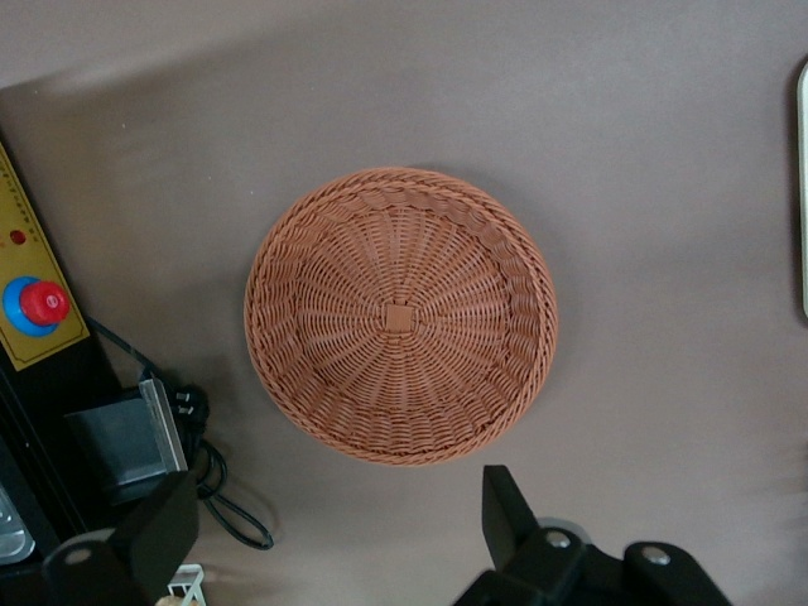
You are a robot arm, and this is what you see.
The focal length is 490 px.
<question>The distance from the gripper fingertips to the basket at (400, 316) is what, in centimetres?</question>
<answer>About 33.9 cm.</answer>
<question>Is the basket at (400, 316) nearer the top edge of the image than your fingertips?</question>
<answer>Yes.</answer>
